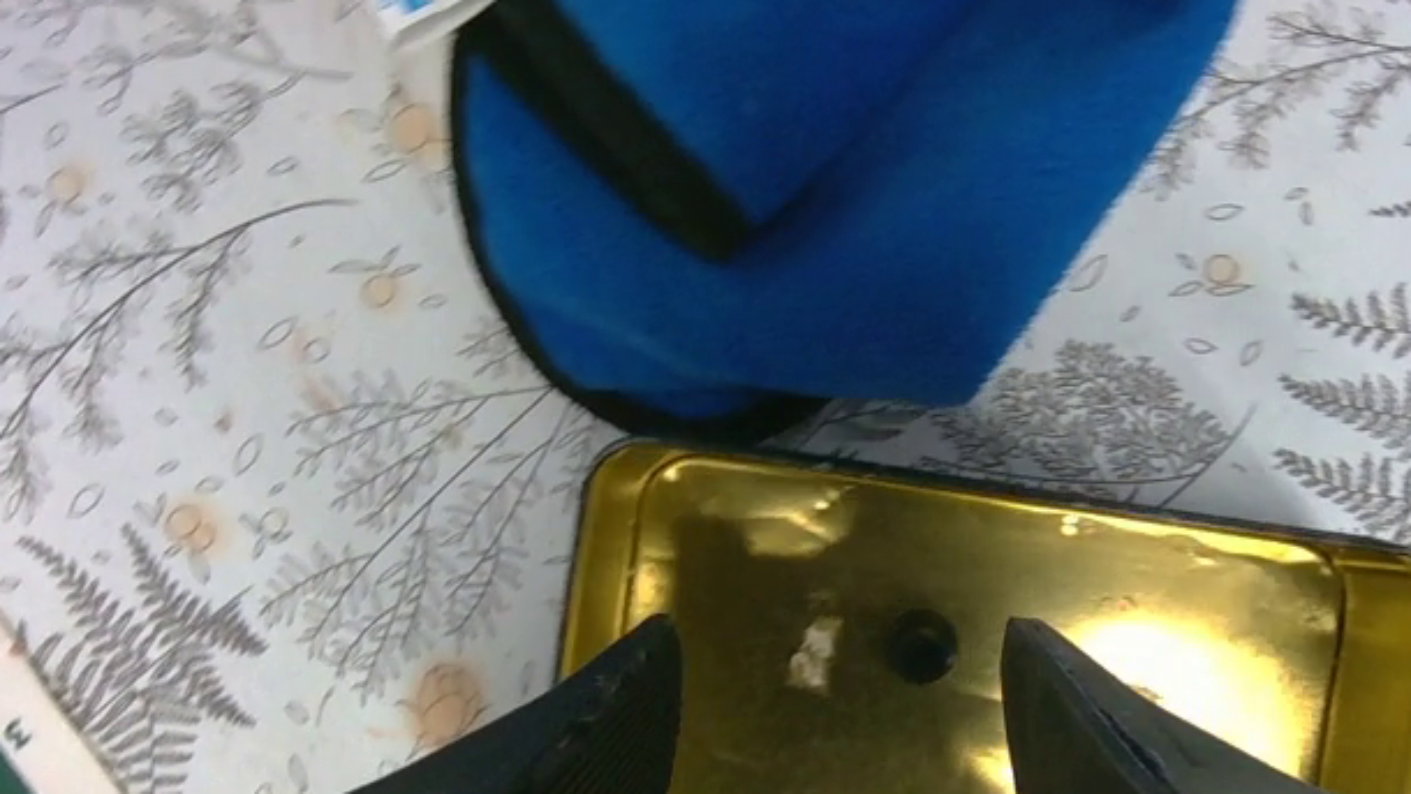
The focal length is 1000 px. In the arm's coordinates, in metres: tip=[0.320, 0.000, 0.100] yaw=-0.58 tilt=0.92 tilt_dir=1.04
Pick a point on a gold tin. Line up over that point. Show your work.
Gold tin: pixel (1277, 630)
Where the gripper would land: (870, 612)
Error right in the image ≈ 0.097 m
Error up in the image ≈ -0.004 m
Image right, in the arm's axes = (cos(yaw), sin(yaw)) = (cos(-0.58), sin(-0.58)) = (0.836, -0.548)
Image up, in the arm's axes = (-sin(yaw), cos(yaw)) = (0.548, 0.836)
Move = error right × image right + error up × image up = 0.097 × (0.836, -0.548) + (-0.004) × (0.548, 0.836) = (0.079, -0.057) m
Goal = tip + move = (0.320, 0.000) + (0.079, -0.057) = (0.399, -0.057) m
Distance to move = √(0.079² + (-0.057)²) = 0.097 m
Lined up to begin with (within 0.02 m)? 0.097 ≥ 0.02, so no
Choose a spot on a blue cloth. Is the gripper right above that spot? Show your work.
Blue cloth: pixel (917, 103)
Where the gripper would land: (870, 612)
Error right in the image ≈ 0.012 m
Error up in the image ≈ 0.089 m
Image right, in the arm's axes = (cos(yaw), sin(yaw)) = (cos(-0.58), sin(-0.58)) = (0.836, -0.548)
Image up, in the arm's axes = (-sin(yaw), cos(yaw)) = (0.548, 0.836)
Move = error right × image right + error up × image up = 0.012 × (0.836, -0.548) + 0.089 × (0.548, 0.836) = (0.059, 0.068) m
Goal = tip + move = (0.320, 0.000) + (0.059, 0.068) = (0.379, 0.068) m
Distance to move = √(0.059² + 0.068²) = 0.090 m
Lined up (within 0.02 m)? 0.090 ≥ 0.02, so no
